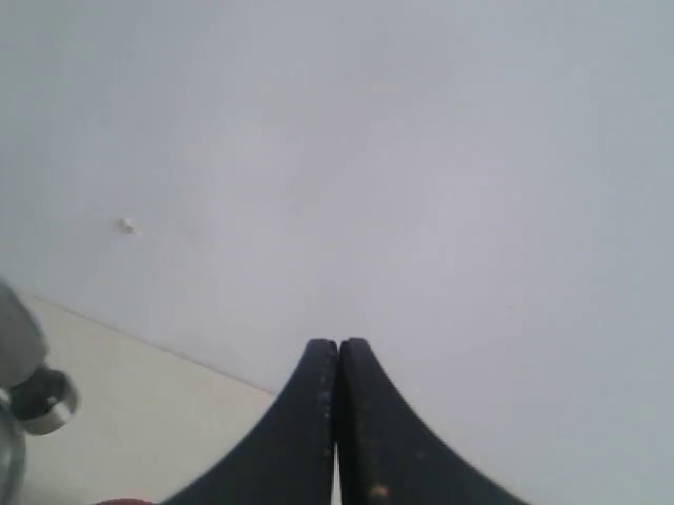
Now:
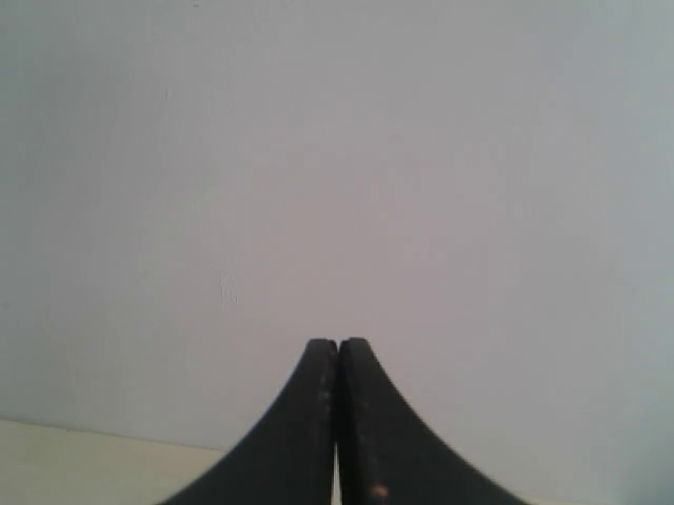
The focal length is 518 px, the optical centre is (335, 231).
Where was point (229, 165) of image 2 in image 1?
[538, 141]
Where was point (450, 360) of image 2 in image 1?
out of view
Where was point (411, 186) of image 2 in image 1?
out of view
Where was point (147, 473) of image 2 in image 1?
hidden
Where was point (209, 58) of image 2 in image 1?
[535, 16]
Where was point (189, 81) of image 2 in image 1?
[507, 44]
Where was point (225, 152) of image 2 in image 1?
[537, 125]
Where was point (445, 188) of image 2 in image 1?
out of view
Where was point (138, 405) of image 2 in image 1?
hidden
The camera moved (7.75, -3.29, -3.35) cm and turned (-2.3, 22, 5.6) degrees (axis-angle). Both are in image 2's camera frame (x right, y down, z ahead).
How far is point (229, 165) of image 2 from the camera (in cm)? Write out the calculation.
Match in image 1: (538, 141)
Lens distortion: small
With the camera's turn undone = (538, 141) rotated by (2.3, -22, -5.6) degrees = (321, 117)
Shift in x = 321 - 229 = 92 px
Pixels from centre = 321 - 335 = -14 px
Depth = (focal length * move right - pixels from centre * move ahead) / shift = (518 * 7.75 - (-14) * (-3.35)) / 92 = (4014.5 - 46.9) / 92 = 3967.6 / 92 = 43.1 cm
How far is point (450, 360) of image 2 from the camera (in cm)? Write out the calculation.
Match in image 1: out of view, so can't triangulate
Depth by eye: about 51.6 cm
